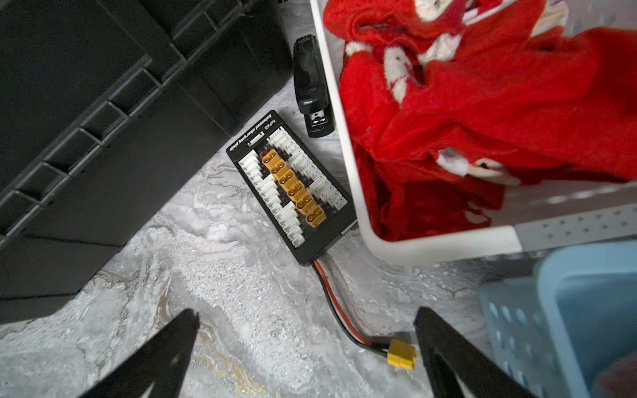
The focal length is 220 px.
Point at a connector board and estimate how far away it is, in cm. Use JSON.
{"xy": [306, 203], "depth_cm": 19.1}
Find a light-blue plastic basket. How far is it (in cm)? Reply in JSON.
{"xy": [536, 303], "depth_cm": 9.8}
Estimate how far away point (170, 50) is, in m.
0.162
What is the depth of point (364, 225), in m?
0.114
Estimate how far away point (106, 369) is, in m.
0.215
